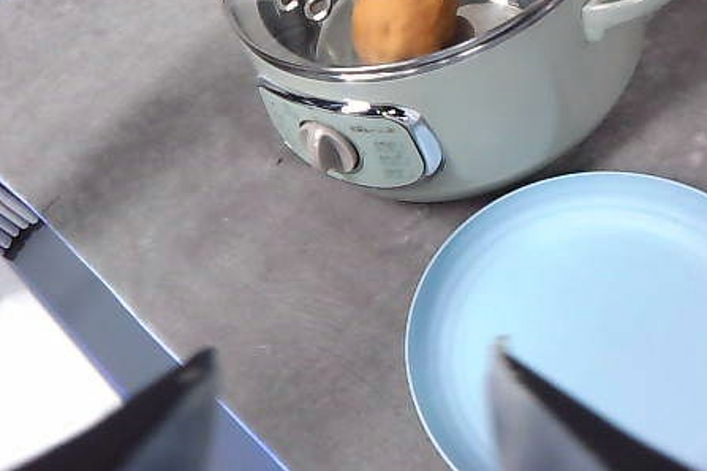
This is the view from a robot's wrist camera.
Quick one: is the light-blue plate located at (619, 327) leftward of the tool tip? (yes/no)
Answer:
no
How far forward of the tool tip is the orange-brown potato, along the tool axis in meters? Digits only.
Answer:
0.334
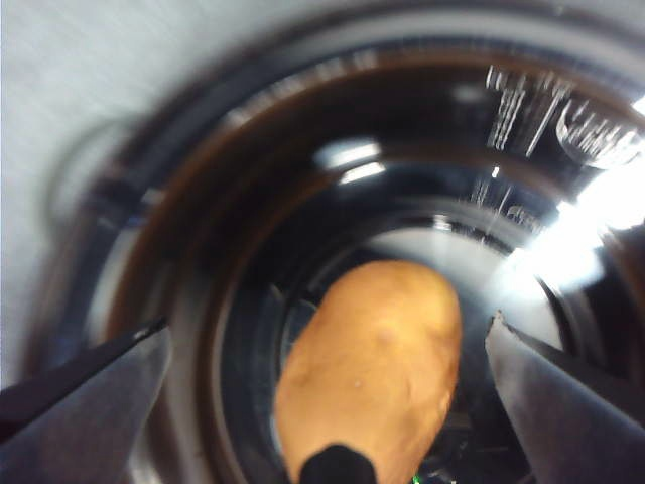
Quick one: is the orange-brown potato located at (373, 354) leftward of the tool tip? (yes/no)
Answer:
no
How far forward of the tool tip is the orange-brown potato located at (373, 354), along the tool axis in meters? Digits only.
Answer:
0.008
